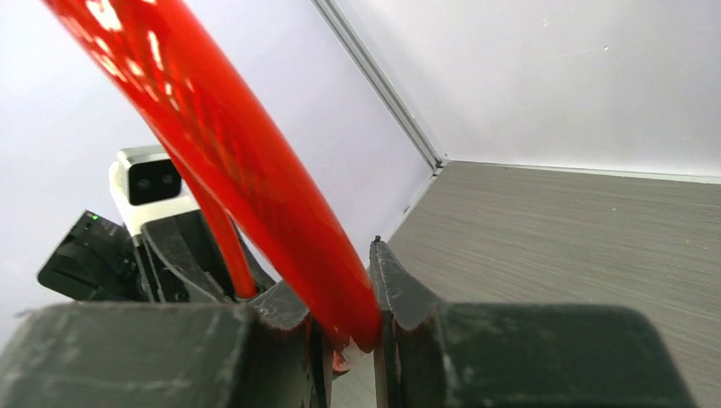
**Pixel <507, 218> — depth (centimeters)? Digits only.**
72.1

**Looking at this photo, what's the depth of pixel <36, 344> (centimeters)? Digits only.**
3.2

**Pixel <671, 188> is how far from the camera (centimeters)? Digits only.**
56.4

